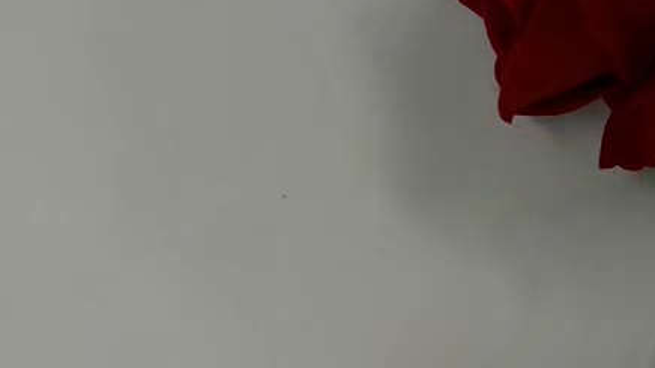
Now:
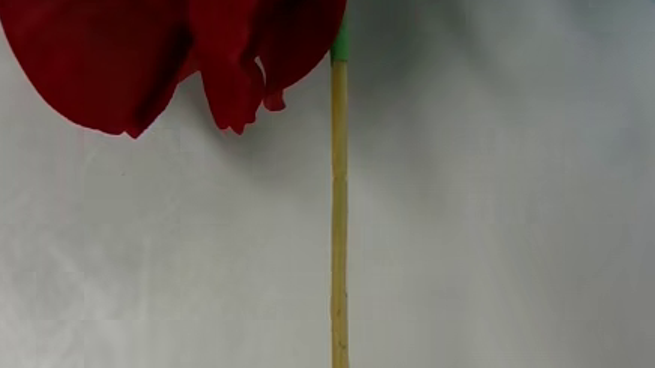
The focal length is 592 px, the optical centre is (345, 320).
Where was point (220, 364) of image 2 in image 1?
out of view
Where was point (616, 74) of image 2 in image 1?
out of view
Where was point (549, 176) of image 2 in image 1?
out of view
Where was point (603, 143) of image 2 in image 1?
out of view
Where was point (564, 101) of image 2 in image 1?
out of view
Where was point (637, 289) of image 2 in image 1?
out of view
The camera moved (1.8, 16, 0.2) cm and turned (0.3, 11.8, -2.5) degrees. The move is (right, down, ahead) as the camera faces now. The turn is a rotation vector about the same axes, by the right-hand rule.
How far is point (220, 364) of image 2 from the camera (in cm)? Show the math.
Match in image 1: out of view, so can't triangulate
Estimated depth ~ 16.4 cm
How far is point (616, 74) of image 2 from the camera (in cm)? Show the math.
Match in image 1: out of view, so can't triangulate
Estimated depth ~ 16.6 cm
